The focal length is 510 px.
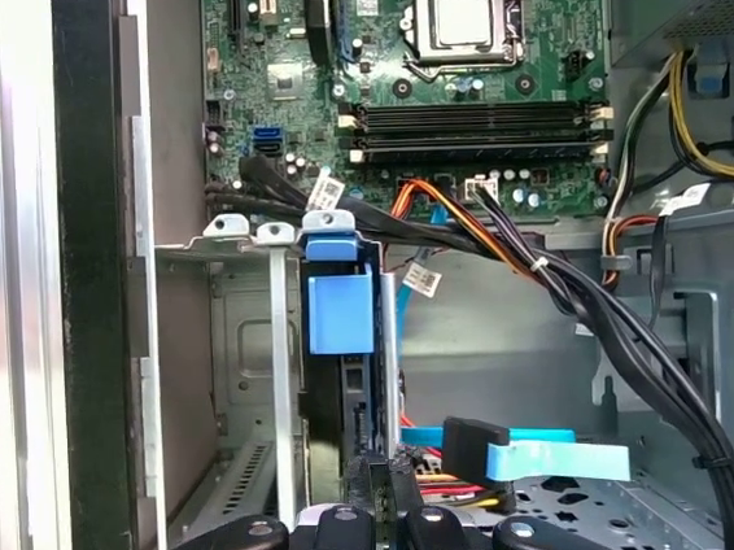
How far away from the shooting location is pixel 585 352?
33.4cm

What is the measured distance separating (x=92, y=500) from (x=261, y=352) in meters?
0.172

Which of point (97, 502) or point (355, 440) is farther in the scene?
point (355, 440)

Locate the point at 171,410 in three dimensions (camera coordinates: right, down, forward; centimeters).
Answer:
(-8.9, 6.2, 22.9)

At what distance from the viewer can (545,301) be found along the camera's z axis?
332 mm

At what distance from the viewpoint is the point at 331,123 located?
31.0 centimetres

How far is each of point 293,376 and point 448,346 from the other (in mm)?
173

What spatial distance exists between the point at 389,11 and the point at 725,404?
272mm

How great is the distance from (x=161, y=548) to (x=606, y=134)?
299 millimetres

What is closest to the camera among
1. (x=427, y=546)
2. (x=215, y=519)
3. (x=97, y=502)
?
(x=427, y=546)

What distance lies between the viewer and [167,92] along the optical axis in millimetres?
239

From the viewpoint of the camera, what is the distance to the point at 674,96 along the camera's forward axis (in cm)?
29.9

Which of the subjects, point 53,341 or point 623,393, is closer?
point 623,393

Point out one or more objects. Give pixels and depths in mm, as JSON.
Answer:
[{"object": "disk", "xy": [337, 311], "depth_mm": 170}, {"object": "motherboard", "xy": [450, 79], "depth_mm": 313}]

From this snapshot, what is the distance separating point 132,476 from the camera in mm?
155

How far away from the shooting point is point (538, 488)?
277 millimetres

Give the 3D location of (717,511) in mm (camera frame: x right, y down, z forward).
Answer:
(160, 108, 237)

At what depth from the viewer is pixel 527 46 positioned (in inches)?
12.39
